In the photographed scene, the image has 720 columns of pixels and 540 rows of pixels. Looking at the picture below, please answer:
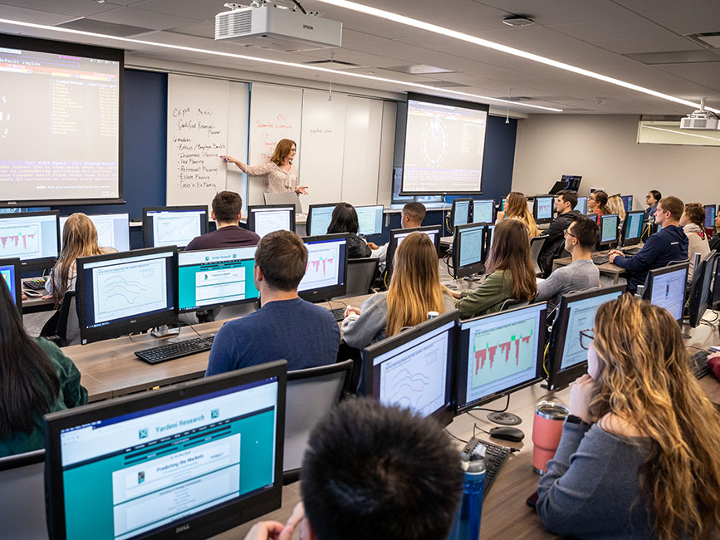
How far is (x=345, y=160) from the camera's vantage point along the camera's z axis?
1002cm

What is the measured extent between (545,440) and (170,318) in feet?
6.51

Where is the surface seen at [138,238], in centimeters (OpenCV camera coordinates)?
(-270, -38, 777)

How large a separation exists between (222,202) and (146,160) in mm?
3693

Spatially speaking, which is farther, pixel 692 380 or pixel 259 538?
pixel 692 380

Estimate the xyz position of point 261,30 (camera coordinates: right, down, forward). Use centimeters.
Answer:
(-54, -130, 350)

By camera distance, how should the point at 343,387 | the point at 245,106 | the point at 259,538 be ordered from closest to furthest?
the point at 259,538, the point at 343,387, the point at 245,106

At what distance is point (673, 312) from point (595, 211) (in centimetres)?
560

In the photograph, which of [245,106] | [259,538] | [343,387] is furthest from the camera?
[245,106]

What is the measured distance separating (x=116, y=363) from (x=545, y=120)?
40.2 feet

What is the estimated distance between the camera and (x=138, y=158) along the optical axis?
7.58 m

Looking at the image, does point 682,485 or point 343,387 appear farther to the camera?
point 343,387

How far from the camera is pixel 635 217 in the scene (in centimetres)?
840

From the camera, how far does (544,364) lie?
8.87ft

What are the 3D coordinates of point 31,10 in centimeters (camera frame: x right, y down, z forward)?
(-240, -190, 462)

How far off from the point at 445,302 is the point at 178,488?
6.96 feet

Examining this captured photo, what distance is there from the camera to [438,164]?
36.7 feet

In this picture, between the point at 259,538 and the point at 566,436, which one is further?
the point at 566,436

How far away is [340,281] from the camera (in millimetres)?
4282

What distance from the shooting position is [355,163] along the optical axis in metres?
10.2

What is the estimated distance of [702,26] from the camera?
14.3 ft

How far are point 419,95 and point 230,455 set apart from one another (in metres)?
9.61

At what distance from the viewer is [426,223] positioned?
11652 millimetres
